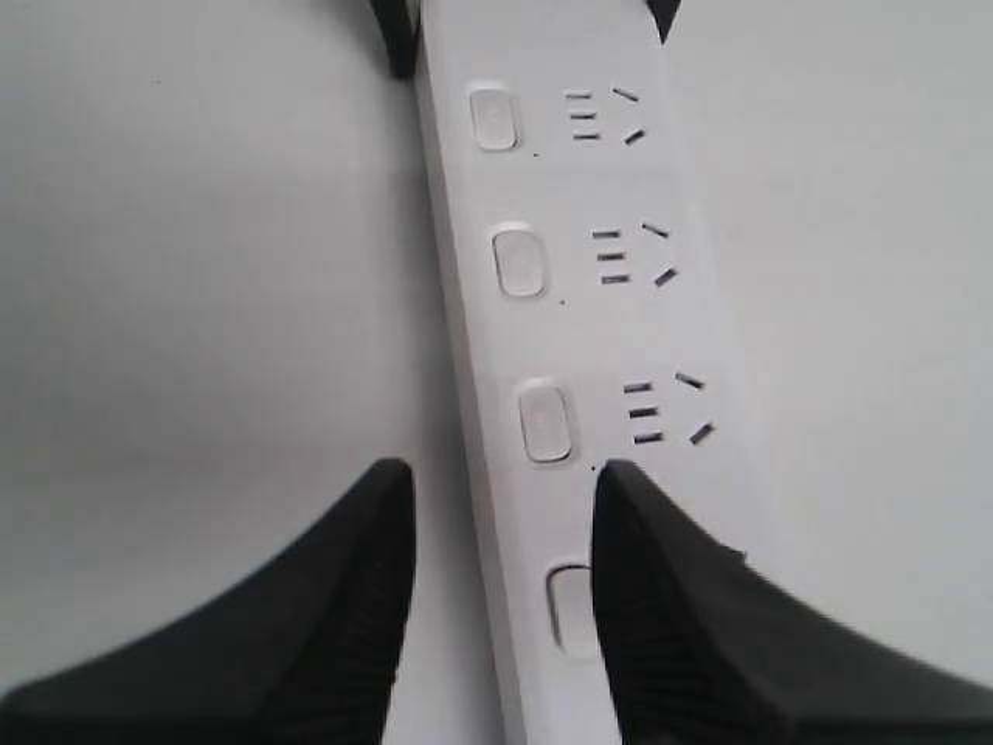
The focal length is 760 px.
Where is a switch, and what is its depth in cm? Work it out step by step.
Location: (546, 424)
Edges: (540, 385), (550, 462)
Size in the image = √((550 − 540)² + (462 − 385)²) = 78 px
Real size ≈ 1.8 cm
Distance = focal length × real size ÷ size in the image = 760 × 1.8 ÷ 78 = 17.5 cm
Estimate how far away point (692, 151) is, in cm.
25.1
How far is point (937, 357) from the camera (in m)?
0.246
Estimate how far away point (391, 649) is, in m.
0.102
